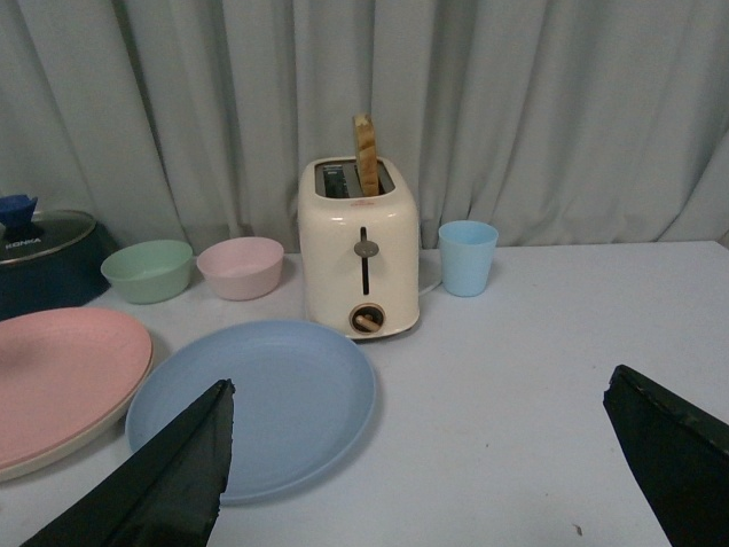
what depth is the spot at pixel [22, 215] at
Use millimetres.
586 millimetres
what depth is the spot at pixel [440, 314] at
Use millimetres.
580 millimetres
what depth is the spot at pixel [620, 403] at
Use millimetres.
95 millimetres
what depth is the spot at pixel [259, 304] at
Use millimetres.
609 millimetres
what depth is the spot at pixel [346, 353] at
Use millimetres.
487 millimetres
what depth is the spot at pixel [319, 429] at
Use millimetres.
416 millimetres
